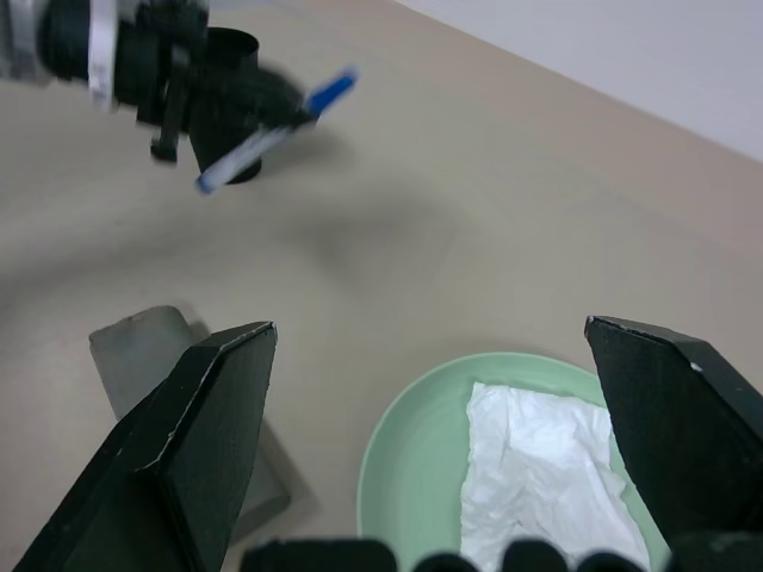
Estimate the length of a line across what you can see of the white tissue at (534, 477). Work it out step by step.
True size ≈ 8.4 cm
Endpoints: (466, 477), (619, 477)
Size in pixels = 619 − 466 = 153 px
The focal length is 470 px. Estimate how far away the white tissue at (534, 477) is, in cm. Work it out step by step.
Distance from the camera = focal length × true size ÷ size in pixels = 470 × 8.4 ÷ 153 = 25.8 cm
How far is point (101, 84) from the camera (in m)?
0.25
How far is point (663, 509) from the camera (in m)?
0.08
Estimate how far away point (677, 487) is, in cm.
7.3
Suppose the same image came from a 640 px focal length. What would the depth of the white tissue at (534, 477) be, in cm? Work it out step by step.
Distance from the camera = focal length × true size ÷ size in pixels = 640 × 8.4 ÷ 153 = 35.1 cm
